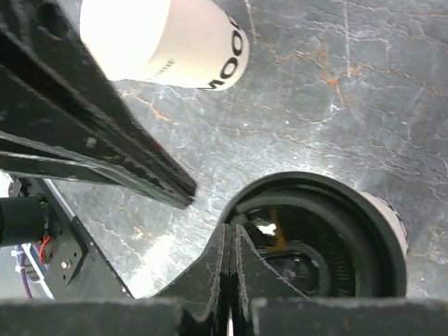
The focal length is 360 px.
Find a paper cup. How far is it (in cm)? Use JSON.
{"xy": [151, 28], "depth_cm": 21.8}
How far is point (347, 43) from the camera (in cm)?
26.0
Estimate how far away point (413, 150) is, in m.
0.236
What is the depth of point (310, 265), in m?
0.148
